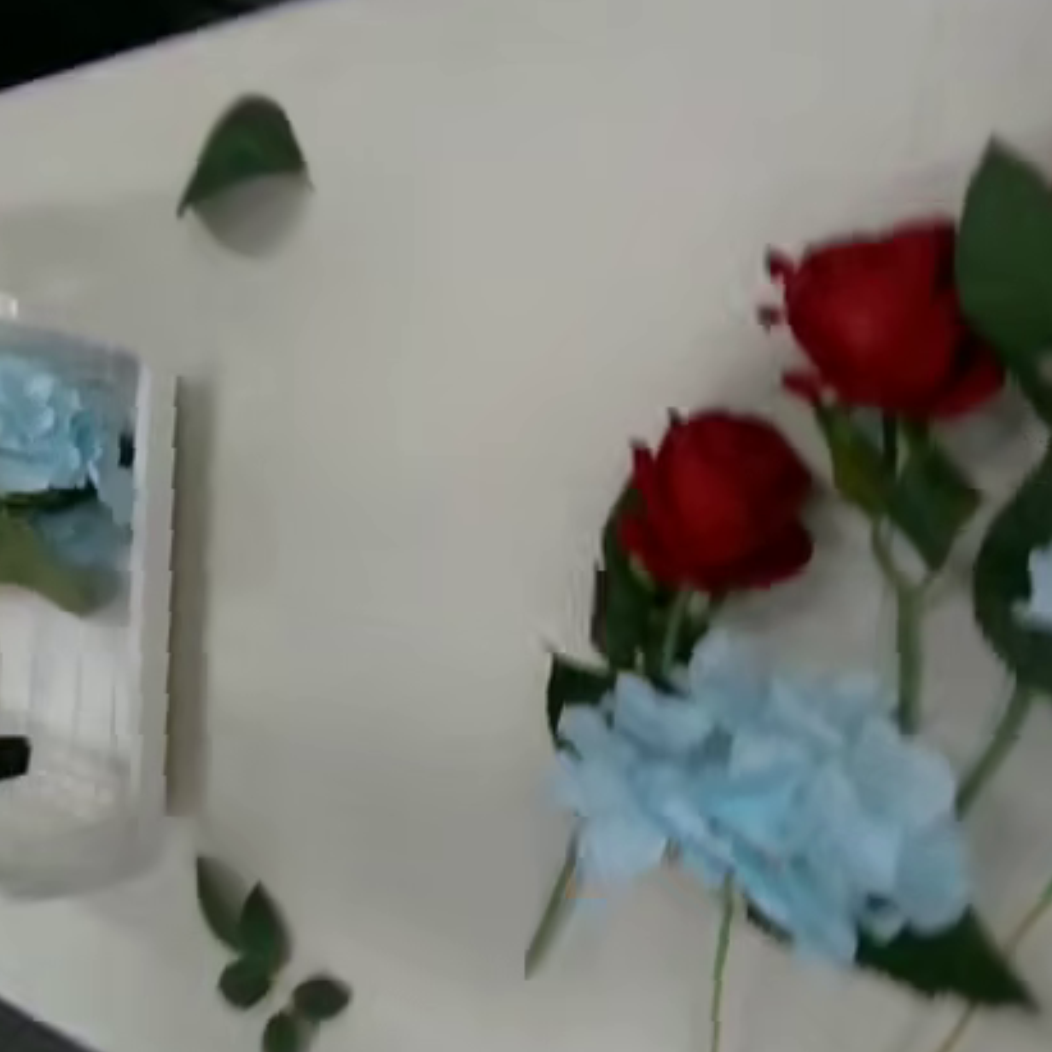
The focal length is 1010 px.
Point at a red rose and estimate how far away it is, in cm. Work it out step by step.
Position in the image: (712, 502)
Edge pixels: (714, 413), (714, 592)
Apparent size = 592 - 413 = 179 px
True size ≈ 7.2 cm
Depth = focal length * true size / apparent size = 1010 * 7.2 / 179 = 40.6 cm
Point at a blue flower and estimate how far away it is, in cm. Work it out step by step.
Position in the image: (820, 810)
Edge pixels: (560, 726), (963, 854)
Apparent size = sqrt((963 - 560)^2 + (854 - 726)^2) = 423 px
True size ≈ 15.8 cm
Depth = focal length * true size / apparent size = 1010 * 15.8 / 423 = 37.7 cm
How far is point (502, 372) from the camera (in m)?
0.515
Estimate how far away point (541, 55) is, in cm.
48.4
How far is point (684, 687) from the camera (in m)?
0.459
